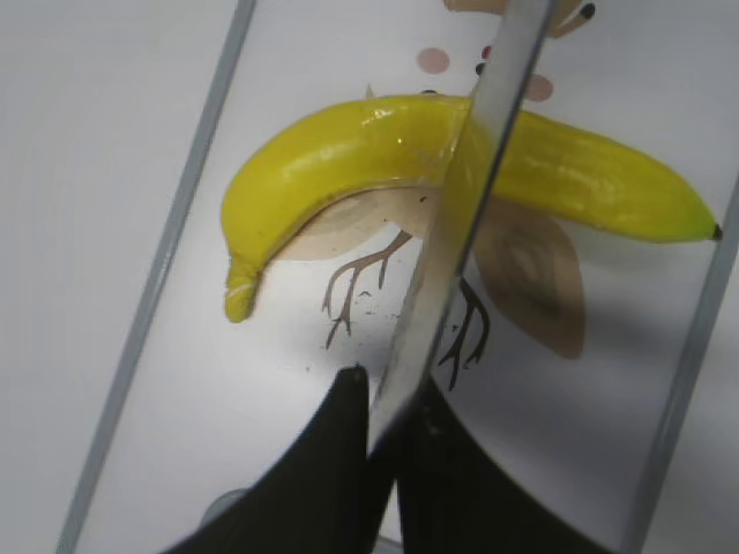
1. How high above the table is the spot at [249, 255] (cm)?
around 2.4 centimeters
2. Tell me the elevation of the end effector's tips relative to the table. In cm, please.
around 12.2 centimeters
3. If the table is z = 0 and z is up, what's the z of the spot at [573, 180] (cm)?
around 3.3 centimeters
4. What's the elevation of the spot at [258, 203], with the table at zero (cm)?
around 3.1 centimeters
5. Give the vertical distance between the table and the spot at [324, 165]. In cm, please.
around 3.5 centimeters
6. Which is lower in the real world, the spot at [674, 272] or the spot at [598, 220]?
the spot at [674, 272]
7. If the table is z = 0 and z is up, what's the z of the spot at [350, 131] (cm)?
around 3.5 centimeters
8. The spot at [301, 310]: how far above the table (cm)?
around 0.0 centimeters
